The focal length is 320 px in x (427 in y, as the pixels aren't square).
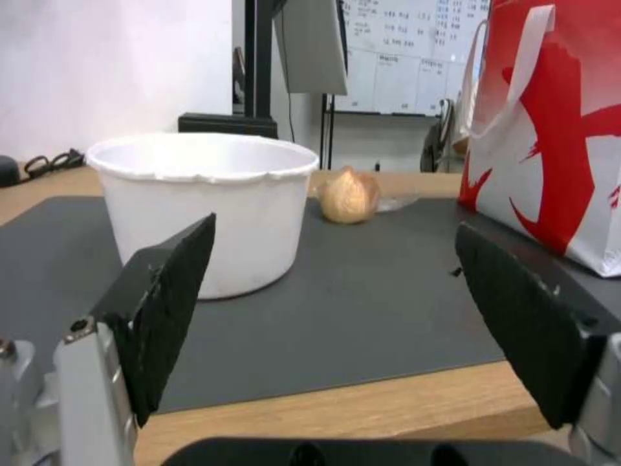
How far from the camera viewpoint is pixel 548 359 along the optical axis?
0.275 feet

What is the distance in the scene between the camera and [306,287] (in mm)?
323

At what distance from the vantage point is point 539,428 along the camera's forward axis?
0.748ft

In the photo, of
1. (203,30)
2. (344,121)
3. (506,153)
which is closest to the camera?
(506,153)

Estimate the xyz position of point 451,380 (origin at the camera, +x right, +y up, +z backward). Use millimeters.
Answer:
(106, -82, -232)

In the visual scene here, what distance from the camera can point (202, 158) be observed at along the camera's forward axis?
0.428 m

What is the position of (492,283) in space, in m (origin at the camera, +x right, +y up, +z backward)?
(0.062, -0.012, -0.105)

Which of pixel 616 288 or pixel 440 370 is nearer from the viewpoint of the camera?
pixel 440 370

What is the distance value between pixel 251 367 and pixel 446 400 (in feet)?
0.455

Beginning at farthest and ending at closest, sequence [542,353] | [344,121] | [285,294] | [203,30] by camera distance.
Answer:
[344,121] → [203,30] → [285,294] → [542,353]

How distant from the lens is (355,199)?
47.1 centimetres

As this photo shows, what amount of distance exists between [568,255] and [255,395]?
0.435 meters

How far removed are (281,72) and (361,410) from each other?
2.779m

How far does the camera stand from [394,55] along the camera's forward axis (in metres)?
2.858

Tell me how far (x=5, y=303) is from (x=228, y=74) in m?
0.577

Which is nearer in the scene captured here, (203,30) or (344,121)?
(203,30)

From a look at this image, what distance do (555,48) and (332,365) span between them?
40.6 centimetres

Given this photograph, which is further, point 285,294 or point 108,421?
point 285,294

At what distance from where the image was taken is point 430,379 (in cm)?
23.2

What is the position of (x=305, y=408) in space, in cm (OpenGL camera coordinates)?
(-0.3, -8.5, -20.6)

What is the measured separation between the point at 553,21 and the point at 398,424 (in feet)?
1.370

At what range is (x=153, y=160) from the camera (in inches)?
15.31

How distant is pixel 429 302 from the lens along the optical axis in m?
0.314
